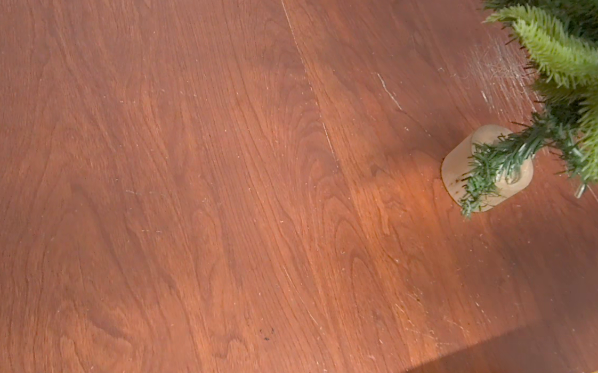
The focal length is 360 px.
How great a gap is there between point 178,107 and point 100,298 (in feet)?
0.603

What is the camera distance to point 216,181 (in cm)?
33.9

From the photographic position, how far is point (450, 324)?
0.339 m

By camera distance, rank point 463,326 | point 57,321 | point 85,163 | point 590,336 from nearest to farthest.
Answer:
point 57,321
point 85,163
point 463,326
point 590,336

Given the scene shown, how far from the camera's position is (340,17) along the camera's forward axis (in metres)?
0.483

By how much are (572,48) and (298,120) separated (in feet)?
0.761

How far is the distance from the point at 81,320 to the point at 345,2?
453 millimetres

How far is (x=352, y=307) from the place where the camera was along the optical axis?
32.0cm

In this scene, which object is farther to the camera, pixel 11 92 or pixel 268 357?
pixel 11 92

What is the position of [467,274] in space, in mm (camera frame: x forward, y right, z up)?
(369, 174, -87)

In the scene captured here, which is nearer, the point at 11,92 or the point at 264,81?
the point at 11,92

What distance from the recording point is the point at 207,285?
294mm

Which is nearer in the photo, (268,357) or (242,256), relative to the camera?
(268,357)

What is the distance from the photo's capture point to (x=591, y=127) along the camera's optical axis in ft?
0.698

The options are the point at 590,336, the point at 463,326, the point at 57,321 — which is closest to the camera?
the point at 57,321

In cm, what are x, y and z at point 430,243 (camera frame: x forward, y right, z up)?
(37.3, 13.7, -5.8)

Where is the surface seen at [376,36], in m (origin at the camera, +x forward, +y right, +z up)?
(0.486, 0.096, 0.173)

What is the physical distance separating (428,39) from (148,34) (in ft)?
1.146

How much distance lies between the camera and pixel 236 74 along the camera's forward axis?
15.76 inches

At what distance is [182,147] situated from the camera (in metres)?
0.345

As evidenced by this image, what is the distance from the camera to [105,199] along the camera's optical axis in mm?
303

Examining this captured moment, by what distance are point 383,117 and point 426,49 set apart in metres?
0.135

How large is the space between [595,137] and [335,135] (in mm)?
229
